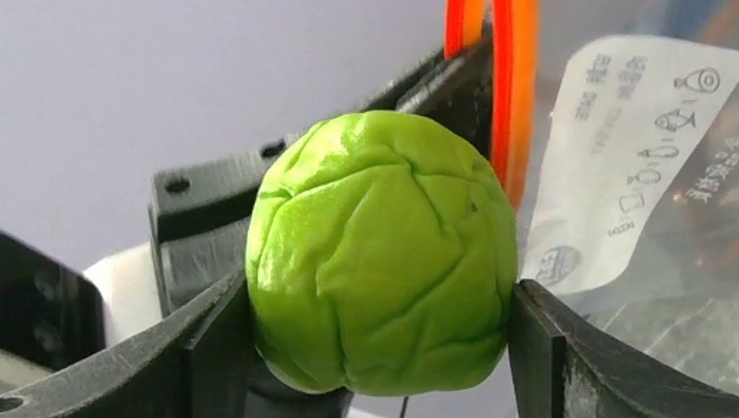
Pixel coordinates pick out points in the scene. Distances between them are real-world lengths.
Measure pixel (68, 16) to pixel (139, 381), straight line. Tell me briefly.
Roughly 72.0 centimeters in a straight line.
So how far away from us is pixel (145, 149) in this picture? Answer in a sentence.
It's roughly 73.3 centimeters from the lens.
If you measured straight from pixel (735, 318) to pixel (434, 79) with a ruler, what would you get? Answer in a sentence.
My estimate is 47.3 centimeters.
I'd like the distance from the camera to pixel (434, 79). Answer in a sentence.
Pixel (434, 79) sits about 18.1 centimeters away.
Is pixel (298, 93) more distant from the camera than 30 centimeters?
Yep
